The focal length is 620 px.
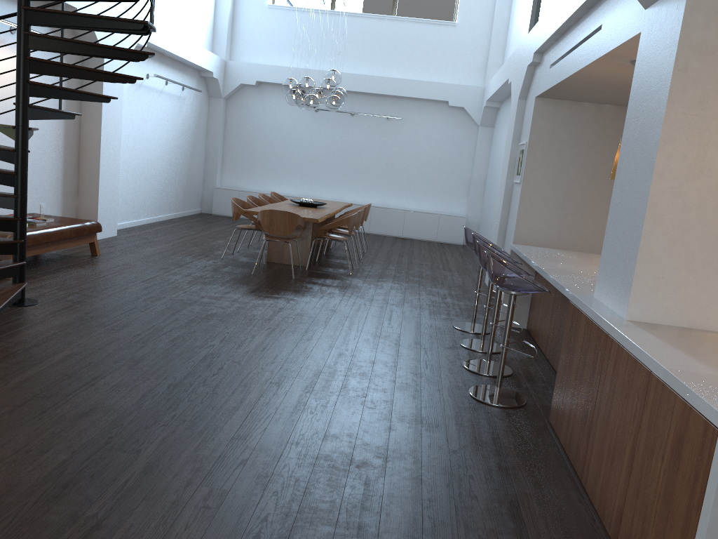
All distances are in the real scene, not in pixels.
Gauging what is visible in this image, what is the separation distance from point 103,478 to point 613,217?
9.95 feet

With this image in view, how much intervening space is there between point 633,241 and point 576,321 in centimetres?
65

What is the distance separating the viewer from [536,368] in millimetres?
5145

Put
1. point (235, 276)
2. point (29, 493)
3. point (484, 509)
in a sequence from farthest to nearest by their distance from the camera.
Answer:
1. point (235, 276)
2. point (484, 509)
3. point (29, 493)

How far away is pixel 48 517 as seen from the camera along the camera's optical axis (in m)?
2.45

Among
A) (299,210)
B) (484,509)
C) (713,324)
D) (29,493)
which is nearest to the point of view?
(29,493)

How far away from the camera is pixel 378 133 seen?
1369 cm

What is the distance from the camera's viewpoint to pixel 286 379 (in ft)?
14.0

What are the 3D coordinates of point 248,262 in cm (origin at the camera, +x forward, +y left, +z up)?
(848, 151, 9)

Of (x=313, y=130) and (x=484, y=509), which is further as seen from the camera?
(x=313, y=130)

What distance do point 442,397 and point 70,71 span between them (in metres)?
4.07

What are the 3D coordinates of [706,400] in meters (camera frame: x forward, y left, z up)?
(2.07, -1.16, -0.44)

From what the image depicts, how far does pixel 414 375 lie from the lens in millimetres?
4626

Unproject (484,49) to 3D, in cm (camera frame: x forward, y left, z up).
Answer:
(1321, -267, 467)

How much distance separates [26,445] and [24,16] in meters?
3.60

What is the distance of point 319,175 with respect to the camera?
1396 cm

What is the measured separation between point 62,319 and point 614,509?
424 cm

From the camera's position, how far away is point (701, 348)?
280cm

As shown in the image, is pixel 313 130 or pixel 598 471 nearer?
pixel 598 471

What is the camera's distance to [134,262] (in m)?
7.60

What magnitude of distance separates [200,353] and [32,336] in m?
1.22

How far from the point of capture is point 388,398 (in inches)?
162

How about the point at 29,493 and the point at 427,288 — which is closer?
the point at 29,493
